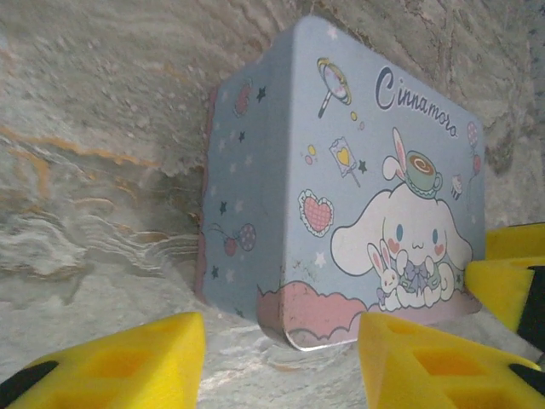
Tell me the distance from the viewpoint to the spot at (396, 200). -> 16 cm.
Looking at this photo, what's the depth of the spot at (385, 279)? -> The depth is 15 cm.
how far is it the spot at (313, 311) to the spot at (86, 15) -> Roughly 16 cm in a straight line.
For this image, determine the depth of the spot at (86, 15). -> I'd say 15 cm.
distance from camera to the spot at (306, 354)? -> Roughly 22 cm from the viewpoint.
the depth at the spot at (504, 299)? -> That's 18 cm.
